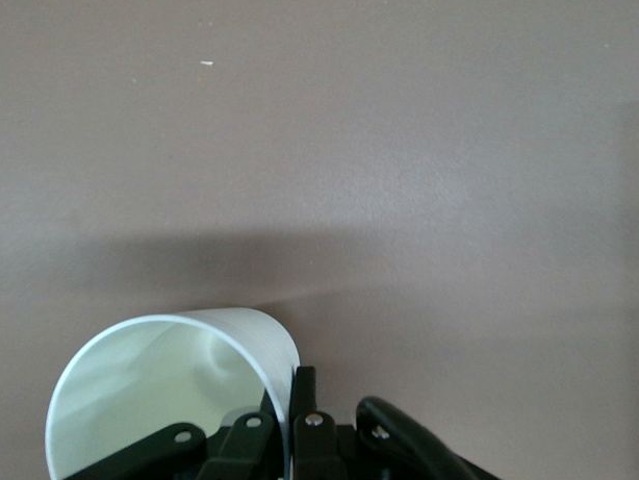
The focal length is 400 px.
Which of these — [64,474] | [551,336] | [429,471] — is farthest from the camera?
[551,336]

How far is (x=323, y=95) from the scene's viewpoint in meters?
0.21

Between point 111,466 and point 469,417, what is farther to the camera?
point 469,417

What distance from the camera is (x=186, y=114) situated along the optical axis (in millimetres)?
209

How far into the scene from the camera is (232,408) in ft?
0.65

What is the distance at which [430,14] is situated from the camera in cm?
20.3

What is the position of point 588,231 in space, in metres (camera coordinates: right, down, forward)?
(0.136, -0.004, 0.203)

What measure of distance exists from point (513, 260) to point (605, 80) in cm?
10.1

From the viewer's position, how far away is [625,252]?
0.663 ft

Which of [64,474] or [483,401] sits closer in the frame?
[64,474]

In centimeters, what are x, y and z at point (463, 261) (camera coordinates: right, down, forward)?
(7.3, 1.1, 20.5)

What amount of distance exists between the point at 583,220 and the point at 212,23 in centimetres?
21.5

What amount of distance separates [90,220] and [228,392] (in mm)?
116

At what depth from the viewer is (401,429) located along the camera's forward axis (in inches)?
4.30

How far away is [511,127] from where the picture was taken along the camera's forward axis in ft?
0.67

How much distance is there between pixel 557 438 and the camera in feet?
0.67

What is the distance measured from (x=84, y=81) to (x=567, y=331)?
28.2cm

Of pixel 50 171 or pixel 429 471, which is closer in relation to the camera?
pixel 429 471

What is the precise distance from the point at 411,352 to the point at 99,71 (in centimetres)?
21.9

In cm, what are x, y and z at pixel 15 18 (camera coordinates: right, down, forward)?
(-16.0, -11.7, 21.0)

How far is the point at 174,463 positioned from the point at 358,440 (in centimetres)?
4.9

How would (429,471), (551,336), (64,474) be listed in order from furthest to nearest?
(551,336), (64,474), (429,471)

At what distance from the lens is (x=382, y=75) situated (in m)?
0.20
